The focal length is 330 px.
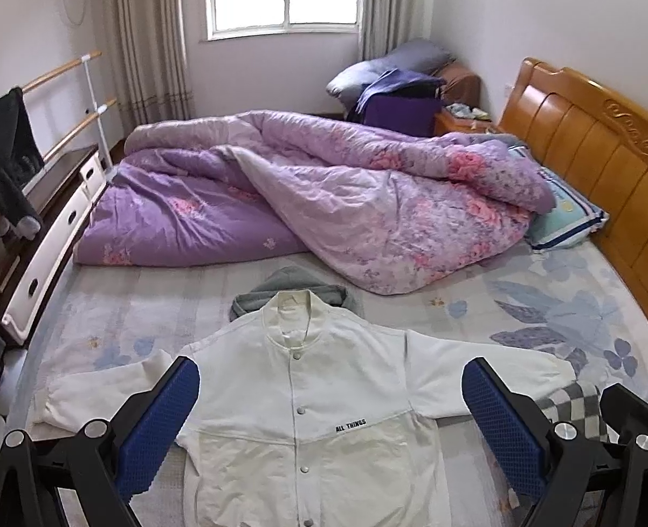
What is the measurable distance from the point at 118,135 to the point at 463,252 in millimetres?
3183

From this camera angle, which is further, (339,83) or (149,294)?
(339,83)

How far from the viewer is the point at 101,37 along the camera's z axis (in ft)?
6.355

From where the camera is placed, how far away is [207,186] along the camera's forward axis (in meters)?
1.045

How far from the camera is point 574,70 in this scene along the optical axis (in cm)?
100.6

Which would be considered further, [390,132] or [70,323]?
[390,132]

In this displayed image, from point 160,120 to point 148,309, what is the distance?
8.526 feet

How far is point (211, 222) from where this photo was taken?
3.041ft

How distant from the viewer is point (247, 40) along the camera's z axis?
240.5cm

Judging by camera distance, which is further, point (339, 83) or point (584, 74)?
point (339, 83)

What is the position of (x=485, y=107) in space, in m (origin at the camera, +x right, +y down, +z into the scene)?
(1.119, -1.097, 1.930)

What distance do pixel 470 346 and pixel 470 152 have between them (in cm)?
57.4

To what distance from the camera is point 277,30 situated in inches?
94.71

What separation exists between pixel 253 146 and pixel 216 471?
1.132 metres

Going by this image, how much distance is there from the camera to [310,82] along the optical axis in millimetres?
2768

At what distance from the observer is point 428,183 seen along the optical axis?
96.5 centimetres

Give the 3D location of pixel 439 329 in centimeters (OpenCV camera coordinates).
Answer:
(28.6, 16.5, 78.0)

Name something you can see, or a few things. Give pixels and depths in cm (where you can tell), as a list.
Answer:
- dark jacket [2, 158]
- blue-edged pillow [568, 214]: 99.2 cm
- white snap-front cotton jacket [315, 438]: 57.2 cm
- rumpled purple floral quilt [331, 206]: 88.9 cm
- wooden headboard [643, 201]
